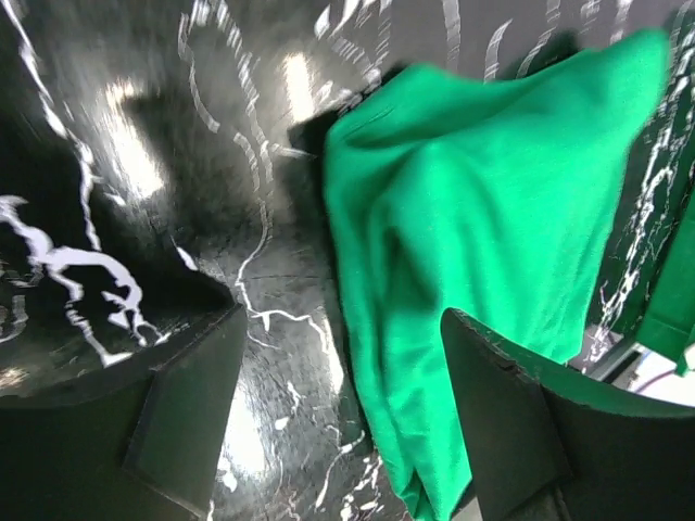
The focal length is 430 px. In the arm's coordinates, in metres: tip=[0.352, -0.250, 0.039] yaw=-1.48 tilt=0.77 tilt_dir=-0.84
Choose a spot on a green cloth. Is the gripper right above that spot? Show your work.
Green cloth: at (489, 217)
Where the gripper would land: (302, 289)
Error right in the image: about 0.076 m
Error up in the image: about 0.023 m
Image right, in the arm's axes = (cos(yaw), sin(yaw)) = (cos(-1.48), sin(-1.48)) = (0.091, -0.996)
Image up, in the arm's axes = (-sin(yaw), cos(yaw)) = (0.996, 0.091)
Move = error right * image right + error up * image up = 0.076 * (0.091, -0.996) + 0.023 * (0.996, 0.091) = (0.030, -0.074) m
Goal = tip + move = (0.352, -0.250) + (0.030, -0.074) = (0.382, -0.324) m
Length of the move = sqrt(0.030^2 + (-0.074)^2) = 0.080 m
Lined up (within 0.02 m)? 0.080 >= 0.02, so no
